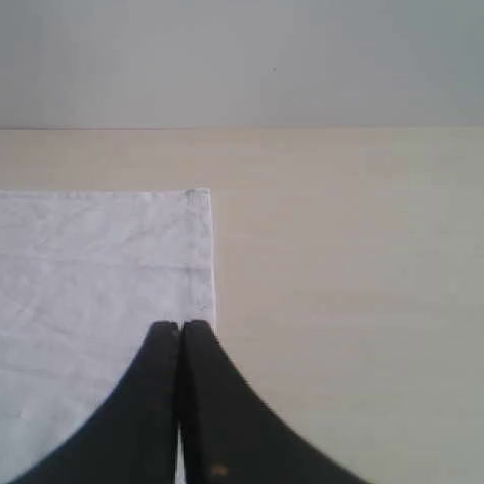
The forward offset of the hem at (x=341, y=278) from the gripper's fingertips along the tool axis is 0.264 m.
The range from the camera to the T-shirt at (x=24, y=289) is 0.395 m.
To line the gripper up with the T-shirt at (x=24, y=289), it needs to move 0.118 m to the left.
The left-right offset of the hem at (x=341, y=278) with respect to the end effector is 0.135 m to the right.
